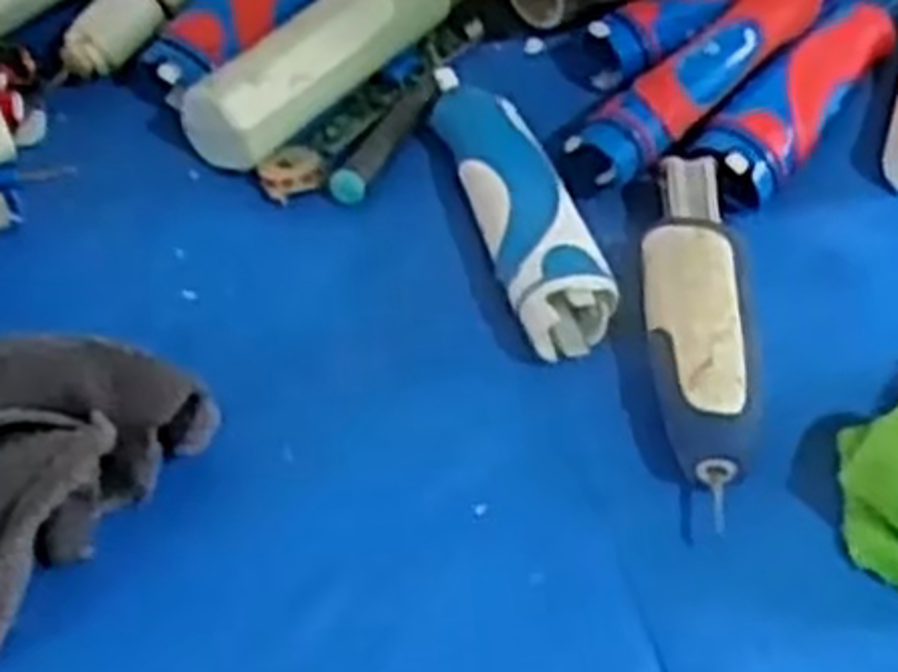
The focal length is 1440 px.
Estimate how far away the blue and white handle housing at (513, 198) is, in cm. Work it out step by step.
Endpoints: (445, 69), (589, 353)
Actual size: about 11.4 cm
Apparent size = sqrt((589 - 445)^2 + (353 - 69)^2) = 318 px
Depth = focal length * actual size / apparent size = 1440 * 11.4 / 318 = 51.6 cm
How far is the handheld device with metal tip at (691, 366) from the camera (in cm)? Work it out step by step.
Endpoints: (661, 159), (719, 533)
Actual size: about 12.6 cm
Apparent size = sqrt((719 - 661)^2 + (533 - 159)^2) = 378 px
Depth = focal length * actual size / apparent size = 1440 * 12.6 / 378 = 48.0 cm
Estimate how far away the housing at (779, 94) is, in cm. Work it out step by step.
Endpoints: (892, 15), (719, 190)
Actual size: about 9.4 cm
Apparent size = sqrt((892 - 719)^2 + (190 - 15)^2) = 246 px
Depth = focal length * actual size / apparent size = 1440 * 9.4 / 246 = 55.0 cm
